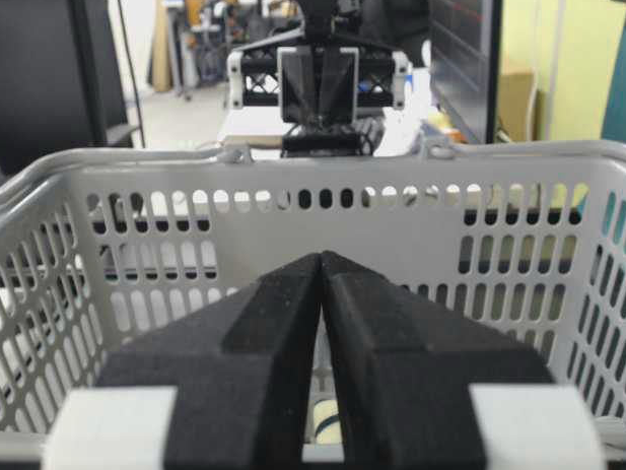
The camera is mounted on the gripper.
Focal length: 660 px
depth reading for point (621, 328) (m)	0.461
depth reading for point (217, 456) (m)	0.068
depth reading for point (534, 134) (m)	2.097
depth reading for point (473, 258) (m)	0.514
